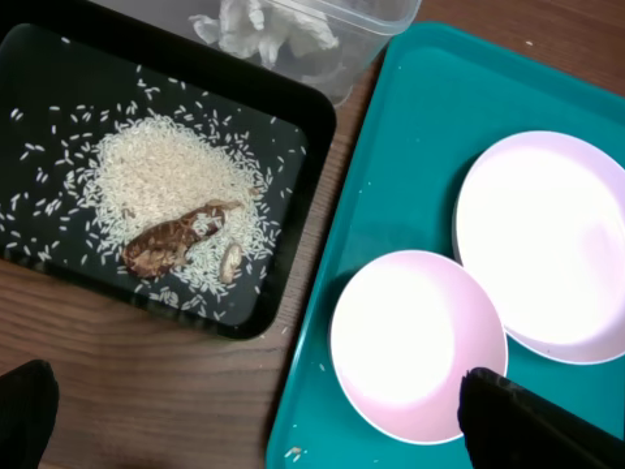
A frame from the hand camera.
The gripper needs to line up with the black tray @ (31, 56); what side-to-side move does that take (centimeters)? 17.3 cm to the left.
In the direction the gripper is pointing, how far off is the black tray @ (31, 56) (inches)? Approx. 10.7 in.
